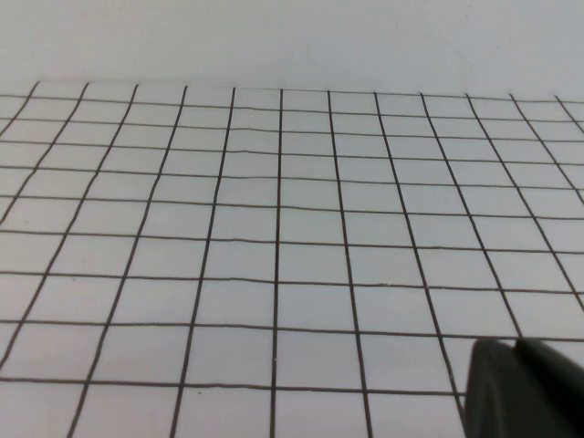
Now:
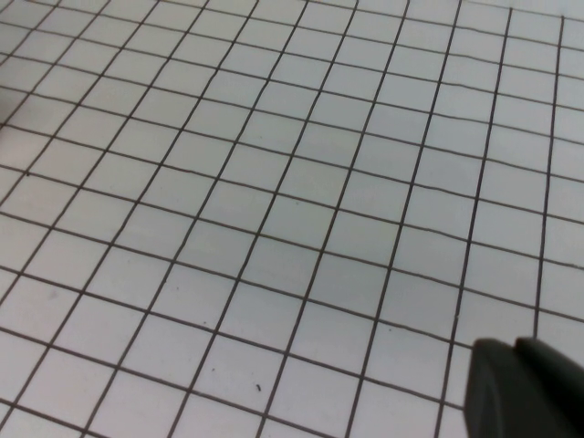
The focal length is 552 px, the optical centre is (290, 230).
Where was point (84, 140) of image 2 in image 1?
out of view
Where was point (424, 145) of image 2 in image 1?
[217, 203]
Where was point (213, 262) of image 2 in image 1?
out of view
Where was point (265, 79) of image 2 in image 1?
[32, 168]
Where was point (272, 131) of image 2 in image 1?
[41, 214]
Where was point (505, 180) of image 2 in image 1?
[302, 222]
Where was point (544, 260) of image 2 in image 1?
[354, 286]
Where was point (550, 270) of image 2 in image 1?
[363, 294]
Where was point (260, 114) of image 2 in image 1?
[25, 199]
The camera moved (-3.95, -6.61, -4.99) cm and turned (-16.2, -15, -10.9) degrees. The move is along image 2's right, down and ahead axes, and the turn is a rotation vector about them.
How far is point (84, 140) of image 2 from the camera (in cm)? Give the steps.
Same point in image 1: out of view, so can't triangulate
Depth ≈ 43.9 cm
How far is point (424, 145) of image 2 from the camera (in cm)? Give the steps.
Same point in image 1: (217, 203)
Lens distortion: small
With the camera's turn undone = (217, 203) rotated by (16.2, 15, 10.9) degrees = (385, 40)
Disparity in y = 40 − 145 = -105 px
Pixels from centre = 40 − 230 = -190 px
Depth = (focal length × move down − pixels from centre × move ahead) / disparity = (552 × (-6.61) − (-190) × (-4.99)) / (-105) = (-3648.72 − 948.1) / (-105) = -4596.82 / (-105) = 43.8 cm
